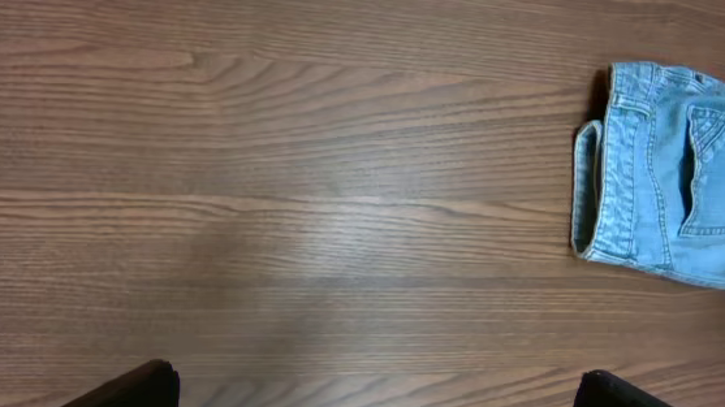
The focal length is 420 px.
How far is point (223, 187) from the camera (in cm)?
36.4
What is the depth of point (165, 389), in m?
0.092
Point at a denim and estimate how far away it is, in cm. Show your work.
Position in the image: (683, 183)
Endpoints: (683, 280), (689, 69)
Span in the image = sqrt((689 - 683)^2 + (280 - 69)^2) = 211 px
True span ≈ 20.7 cm
Depth = focal length * true span / span in the image = 420 * 20.7 / 211 = 41.2 cm
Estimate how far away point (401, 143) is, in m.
0.394
